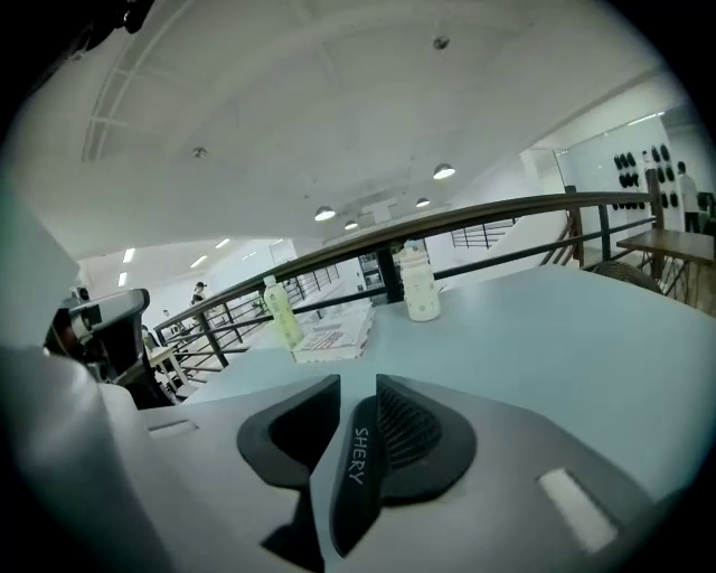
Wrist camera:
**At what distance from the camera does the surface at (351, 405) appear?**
Approximately 0.23 m.

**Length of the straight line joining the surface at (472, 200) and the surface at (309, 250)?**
Approximately 6.28 m.

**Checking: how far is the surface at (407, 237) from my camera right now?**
Approximately 0.63 m.

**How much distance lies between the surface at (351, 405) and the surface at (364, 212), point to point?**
Approximately 6.76 m.

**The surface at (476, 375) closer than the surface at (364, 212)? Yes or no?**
Yes.

